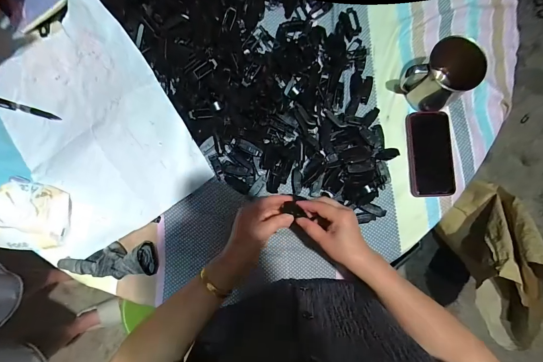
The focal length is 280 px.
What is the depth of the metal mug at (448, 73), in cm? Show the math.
Edge pixels: (405, 98), (481, 49)
Physical size: about 15.8 cm
Apparent size = sqrt((481 - 405)^2 + (98 - 49)^2) = 90 px
Depth = focal length * physical size / apparent size = 280 * 15.8 / 90 = 49.2 cm
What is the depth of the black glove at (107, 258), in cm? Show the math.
Edge pixels: (58, 260), (158, 260)
Physical size: about 17.0 cm
Apparent size = 158 - 58 = 100 px
Depth = focal length * physical size / apparent size = 280 * 17.0 / 100 = 47.6 cm
